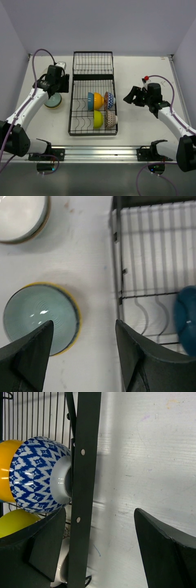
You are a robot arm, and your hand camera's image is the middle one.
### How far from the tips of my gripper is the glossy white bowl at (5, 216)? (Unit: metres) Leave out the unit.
0.265

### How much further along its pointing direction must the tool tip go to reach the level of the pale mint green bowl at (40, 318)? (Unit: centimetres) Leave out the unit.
8.7

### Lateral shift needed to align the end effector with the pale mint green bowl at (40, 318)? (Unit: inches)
left: 3.6

